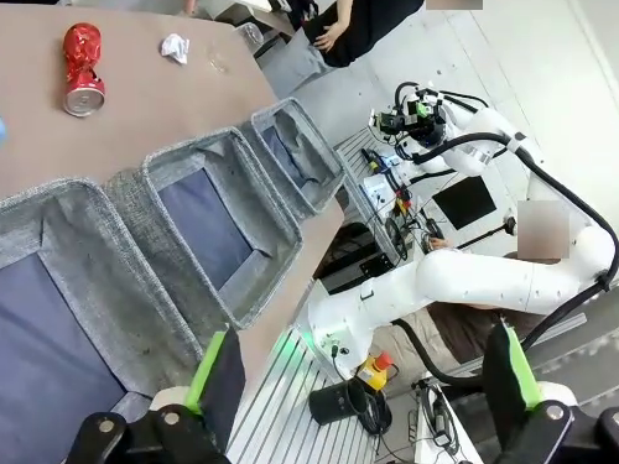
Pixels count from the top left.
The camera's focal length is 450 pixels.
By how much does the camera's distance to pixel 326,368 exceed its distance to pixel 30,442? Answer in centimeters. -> 74.6
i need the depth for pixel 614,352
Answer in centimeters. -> 280.5
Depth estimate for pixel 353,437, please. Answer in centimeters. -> 100.8
